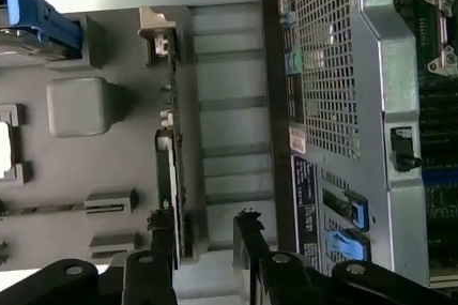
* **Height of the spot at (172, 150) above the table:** 8.0 cm
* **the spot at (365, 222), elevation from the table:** 14.4 cm
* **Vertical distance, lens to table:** 35.0 cm
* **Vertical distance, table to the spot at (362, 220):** 14.3 cm
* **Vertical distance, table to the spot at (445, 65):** 1.6 cm
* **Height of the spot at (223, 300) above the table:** 0.0 cm
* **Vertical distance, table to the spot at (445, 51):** 1.6 cm
